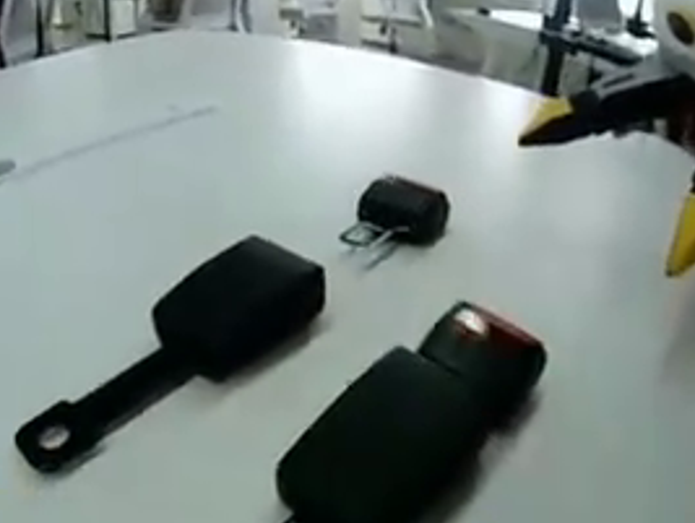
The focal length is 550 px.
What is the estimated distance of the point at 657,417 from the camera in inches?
9.10

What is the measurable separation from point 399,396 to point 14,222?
29.7 centimetres

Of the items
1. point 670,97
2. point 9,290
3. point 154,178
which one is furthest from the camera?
point 154,178

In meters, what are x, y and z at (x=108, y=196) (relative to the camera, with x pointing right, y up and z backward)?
(-0.172, 0.050, -0.370)

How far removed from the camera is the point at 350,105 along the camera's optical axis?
0.59m

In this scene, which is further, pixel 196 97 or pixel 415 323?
pixel 196 97

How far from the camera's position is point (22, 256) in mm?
297

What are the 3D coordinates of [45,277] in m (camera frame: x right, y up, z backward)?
(-0.171, -0.007, -0.280)

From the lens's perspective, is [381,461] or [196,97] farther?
[196,97]

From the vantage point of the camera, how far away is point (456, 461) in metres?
0.18

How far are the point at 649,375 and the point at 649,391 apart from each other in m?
0.01

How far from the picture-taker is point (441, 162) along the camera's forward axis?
46.5cm

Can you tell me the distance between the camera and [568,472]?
202mm

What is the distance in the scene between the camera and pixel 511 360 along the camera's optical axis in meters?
0.22

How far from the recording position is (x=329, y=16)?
12.617ft

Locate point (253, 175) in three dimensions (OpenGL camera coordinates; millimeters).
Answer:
(-70, 66, -412)

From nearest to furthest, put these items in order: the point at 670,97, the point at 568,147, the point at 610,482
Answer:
the point at 610,482 < the point at 670,97 < the point at 568,147

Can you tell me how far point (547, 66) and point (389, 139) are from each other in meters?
0.64

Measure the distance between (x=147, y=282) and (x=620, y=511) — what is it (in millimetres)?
258

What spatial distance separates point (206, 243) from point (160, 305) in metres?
0.09

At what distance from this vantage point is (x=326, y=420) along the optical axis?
0.598 feet

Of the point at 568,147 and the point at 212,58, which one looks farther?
the point at 212,58

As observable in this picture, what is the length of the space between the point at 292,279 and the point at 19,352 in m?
0.14
